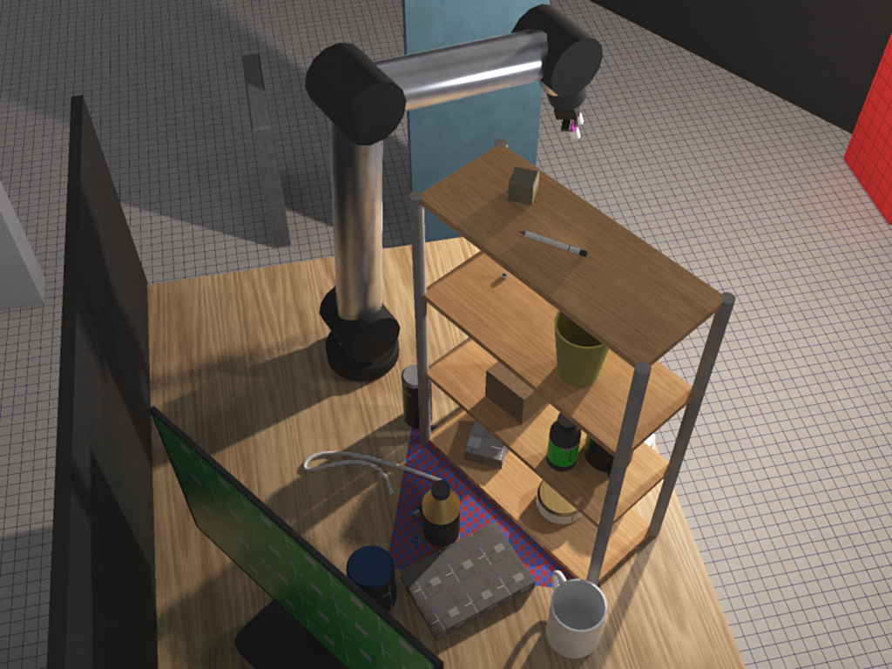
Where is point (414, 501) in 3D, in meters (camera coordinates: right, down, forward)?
(-0.055, 0.289, 1.755)

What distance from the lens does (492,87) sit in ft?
5.246

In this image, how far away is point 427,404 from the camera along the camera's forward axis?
173.8cm

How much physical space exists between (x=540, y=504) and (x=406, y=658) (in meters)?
0.524

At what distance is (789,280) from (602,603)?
6.422ft

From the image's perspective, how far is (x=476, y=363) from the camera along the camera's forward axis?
1.684 metres

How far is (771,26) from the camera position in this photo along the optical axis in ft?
11.968

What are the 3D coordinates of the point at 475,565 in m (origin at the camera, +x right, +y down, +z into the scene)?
(0.048, 0.377, 1.652)

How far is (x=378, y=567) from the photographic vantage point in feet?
5.107

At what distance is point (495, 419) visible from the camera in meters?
1.613

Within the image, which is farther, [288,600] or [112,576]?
[288,600]

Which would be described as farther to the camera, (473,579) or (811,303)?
(811,303)

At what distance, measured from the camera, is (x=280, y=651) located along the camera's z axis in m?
1.577

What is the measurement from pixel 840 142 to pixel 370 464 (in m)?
2.570

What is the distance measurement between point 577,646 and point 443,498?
0.991 ft

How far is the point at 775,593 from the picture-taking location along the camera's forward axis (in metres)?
2.540

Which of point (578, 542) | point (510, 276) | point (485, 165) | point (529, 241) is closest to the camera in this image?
point (529, 241)

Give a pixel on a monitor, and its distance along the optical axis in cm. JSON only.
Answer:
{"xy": [287, 577], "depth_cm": 141.2}
